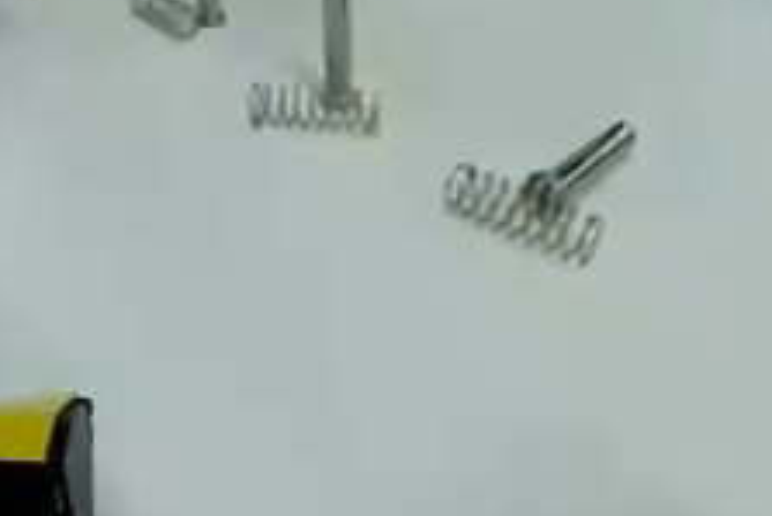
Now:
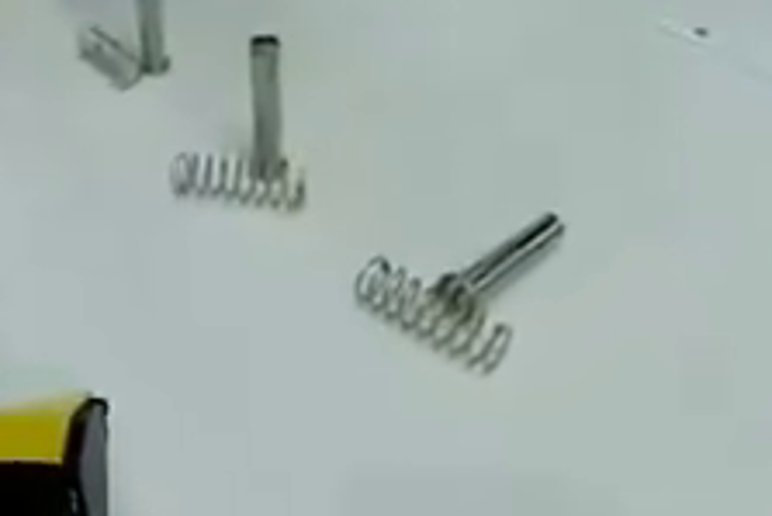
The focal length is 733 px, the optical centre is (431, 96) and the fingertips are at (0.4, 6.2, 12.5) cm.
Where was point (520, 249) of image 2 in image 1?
[600, 148]
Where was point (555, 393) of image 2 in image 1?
[631, 309]
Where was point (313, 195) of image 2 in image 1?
[386, 119]
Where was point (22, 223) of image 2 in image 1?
[92, 161]
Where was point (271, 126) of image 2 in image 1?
[342, 57]
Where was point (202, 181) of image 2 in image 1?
[276, 111]
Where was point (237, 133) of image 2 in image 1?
[307, 67]
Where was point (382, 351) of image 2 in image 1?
[467, 257]
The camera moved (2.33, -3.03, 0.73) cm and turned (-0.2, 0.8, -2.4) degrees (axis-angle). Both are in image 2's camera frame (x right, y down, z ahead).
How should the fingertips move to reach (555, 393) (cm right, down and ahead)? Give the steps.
Match in image 1: (631, 309)
Lens distortion: too large to triangulate
Depth by eye ≈ 20.8 cm
Right of the camera ≈ 3.8 cm
Down from the camera ≈ 9.0 cm
Offset = (right, down, depth) − fingertips = (3.8, 9.0, 20.8) − (0.4, 6.2, 12.5) = (3.4, 2.8, 8.3) cm
Between the fingers? no
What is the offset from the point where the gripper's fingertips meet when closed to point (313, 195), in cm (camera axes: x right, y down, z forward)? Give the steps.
Match in image 1: (386, 119)
Lens distortion: small
Corrected for the turn = (386, 119) rotated by (0.2, -0.8, 2.4) degrees = (375, 114)
Parallax in y = 114 − 195 = -81 px
Pixels from centre = 114 − 96 = 18 px
Depth = (focal length × move down − pixels from centre × move ahead) ÷ parallax = (733 × (-3.03) − 18 × 0.73) ÷ (-81) = (-2220.99 − 13.14) ÷ (-81) = -2234.13 ÷ (-81) = 27.6 cm
Right of the camera = (x − centre x) × depth ÷ focal length = (313 − 431) × 27.6 ÷ 733 = -4.4 cm
Down from the camera = (y − centre y) × depth ÷ focal length = (195 − 96) × 27.6 ÷ 733 = 3.7 cm
Offset = (right, down, depth) − fingertips = (-4.4, 3.7, 27.6) − (0.4, 6.2, 12.5) = (-4.8, -2.5, 15.1) cm
Between the fingers? no
